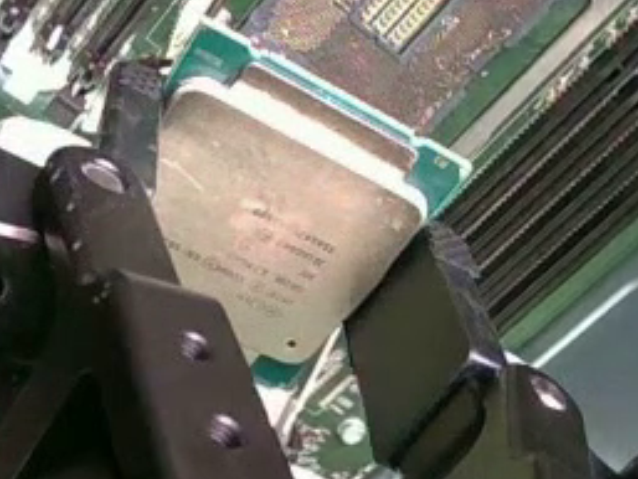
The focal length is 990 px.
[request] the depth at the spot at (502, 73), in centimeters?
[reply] 23.2
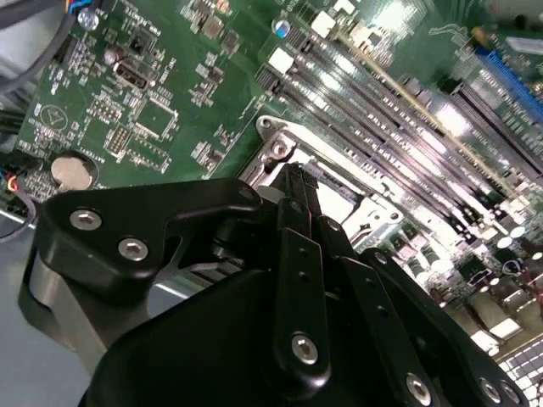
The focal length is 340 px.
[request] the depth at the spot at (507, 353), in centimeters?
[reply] 21.4
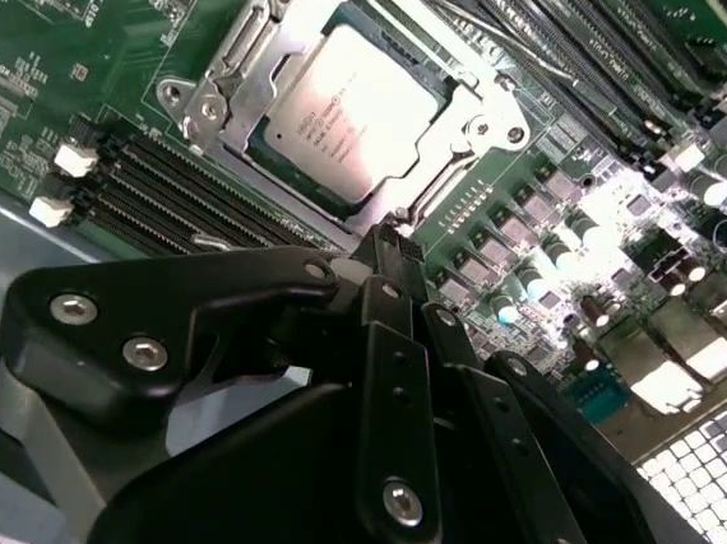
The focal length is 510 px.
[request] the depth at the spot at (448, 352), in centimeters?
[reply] 11.4
